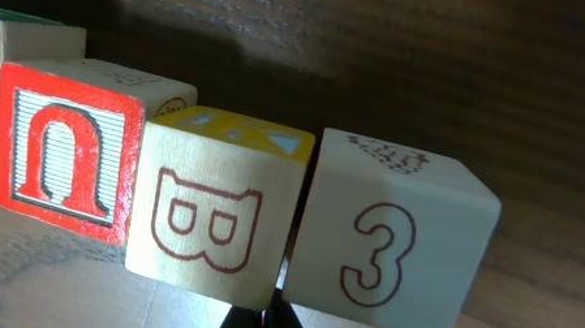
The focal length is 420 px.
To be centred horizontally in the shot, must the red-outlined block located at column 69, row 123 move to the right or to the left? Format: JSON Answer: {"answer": "right"}
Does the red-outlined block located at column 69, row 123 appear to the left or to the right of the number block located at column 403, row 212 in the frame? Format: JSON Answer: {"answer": "left"}
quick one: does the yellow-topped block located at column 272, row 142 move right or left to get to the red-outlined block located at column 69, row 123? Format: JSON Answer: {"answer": "left"}
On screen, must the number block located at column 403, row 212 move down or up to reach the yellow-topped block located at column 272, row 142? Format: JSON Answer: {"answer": "up"}
